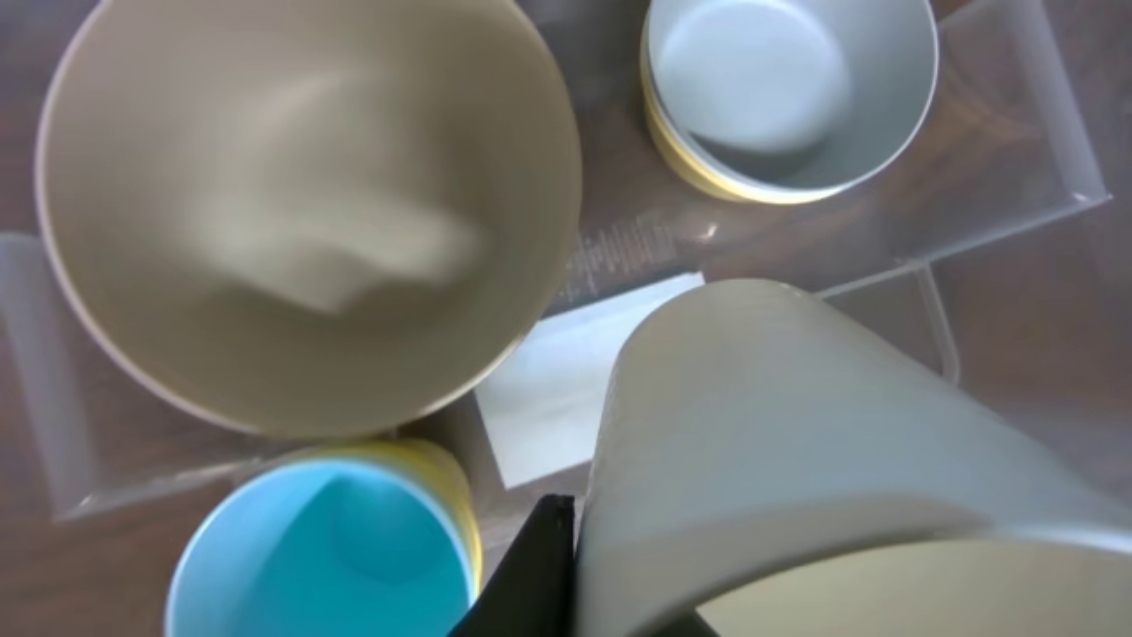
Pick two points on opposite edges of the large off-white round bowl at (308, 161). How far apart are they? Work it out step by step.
Physical span ~ 16.3 cm
Edge pixels: (41, 218), (575, 218)
Span in pixels = 575 - 41 = 534 px
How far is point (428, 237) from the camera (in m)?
0.259
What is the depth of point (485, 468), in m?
0.272
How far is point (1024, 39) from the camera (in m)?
0.312
